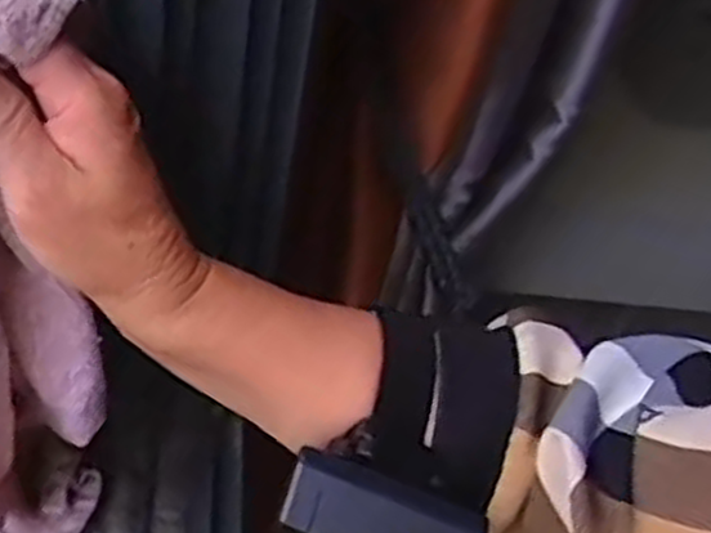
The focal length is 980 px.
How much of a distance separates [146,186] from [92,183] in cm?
2.3

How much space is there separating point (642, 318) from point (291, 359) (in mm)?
807

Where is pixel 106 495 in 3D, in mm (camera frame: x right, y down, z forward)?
(-137, 126, 529)

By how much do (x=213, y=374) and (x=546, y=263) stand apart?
0.74 m

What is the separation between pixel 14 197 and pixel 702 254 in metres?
0.88

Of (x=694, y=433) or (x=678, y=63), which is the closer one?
(x=694, y=433)

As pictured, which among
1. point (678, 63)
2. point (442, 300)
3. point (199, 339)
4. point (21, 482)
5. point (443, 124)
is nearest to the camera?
point (199, 339)

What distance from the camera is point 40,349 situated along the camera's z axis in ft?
1.25

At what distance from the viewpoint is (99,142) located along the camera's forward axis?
325 mm

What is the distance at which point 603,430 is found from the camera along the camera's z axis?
0.38m

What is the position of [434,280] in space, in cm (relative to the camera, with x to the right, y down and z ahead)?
(5.8, 1.0, 78.9)

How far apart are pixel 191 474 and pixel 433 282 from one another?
31.5cm

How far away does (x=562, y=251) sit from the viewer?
1.07 m

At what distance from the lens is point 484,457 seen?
1.251 feet

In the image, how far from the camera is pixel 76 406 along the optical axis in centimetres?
39.6

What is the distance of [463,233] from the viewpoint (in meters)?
0.77

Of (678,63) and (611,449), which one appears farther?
(678,63)

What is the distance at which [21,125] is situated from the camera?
1.047ft

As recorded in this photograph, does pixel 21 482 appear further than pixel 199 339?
Yes

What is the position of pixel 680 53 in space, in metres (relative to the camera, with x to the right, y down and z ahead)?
(0.372, -0.253, 1.241)

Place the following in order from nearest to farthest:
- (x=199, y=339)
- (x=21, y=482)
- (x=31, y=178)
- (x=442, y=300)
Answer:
1. (x=31, y=178)
2. (x=199, y=339)
3. (x=21, y=482)
4. (x=442, y=300)

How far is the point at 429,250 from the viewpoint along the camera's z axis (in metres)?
0.77

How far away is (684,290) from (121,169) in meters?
0.88
